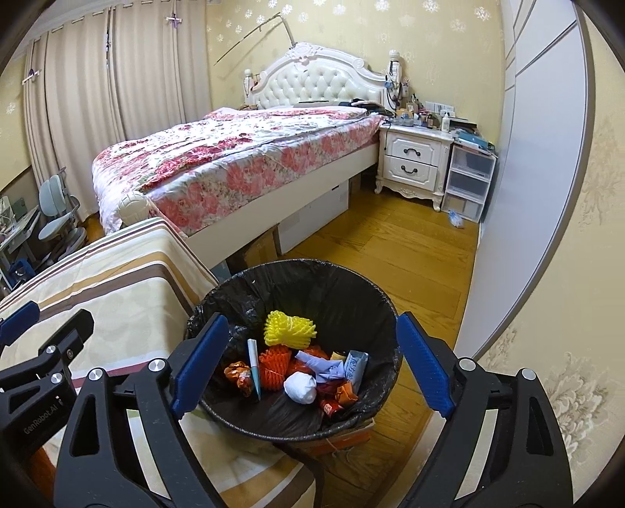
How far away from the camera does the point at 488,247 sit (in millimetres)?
875

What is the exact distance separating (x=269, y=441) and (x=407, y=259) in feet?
3.890

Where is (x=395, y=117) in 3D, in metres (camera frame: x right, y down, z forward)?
(0.650, -1.073, 1.619)

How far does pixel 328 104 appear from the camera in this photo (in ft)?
5.719

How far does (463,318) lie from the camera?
2.801ft

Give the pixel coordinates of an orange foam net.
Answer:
[273, 364]

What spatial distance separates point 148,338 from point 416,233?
146.5cm

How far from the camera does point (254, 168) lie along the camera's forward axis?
2.781 feet

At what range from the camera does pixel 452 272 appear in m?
1.108

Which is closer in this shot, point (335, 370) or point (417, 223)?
point (335, 370)

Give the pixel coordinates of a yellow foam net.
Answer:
(289, 328)

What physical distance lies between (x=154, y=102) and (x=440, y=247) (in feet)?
10.656

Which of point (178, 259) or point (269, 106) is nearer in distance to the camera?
point (178, 259)

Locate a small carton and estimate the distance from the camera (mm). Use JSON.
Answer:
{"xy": [355, 365], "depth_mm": 304}

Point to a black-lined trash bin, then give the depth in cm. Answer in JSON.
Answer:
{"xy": [351, 281], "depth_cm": 34.9}

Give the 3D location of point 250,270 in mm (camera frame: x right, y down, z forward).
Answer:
(-98, 29, 366)

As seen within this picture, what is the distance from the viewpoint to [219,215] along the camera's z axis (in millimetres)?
803

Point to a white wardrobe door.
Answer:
(527, 195)

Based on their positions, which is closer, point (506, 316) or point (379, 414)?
point (506, 316)

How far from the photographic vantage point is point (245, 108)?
244.2 cm

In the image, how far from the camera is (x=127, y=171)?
0.725 m

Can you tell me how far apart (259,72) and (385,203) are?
222.6cm

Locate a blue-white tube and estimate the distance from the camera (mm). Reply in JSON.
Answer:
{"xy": [254, 364], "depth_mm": 304}
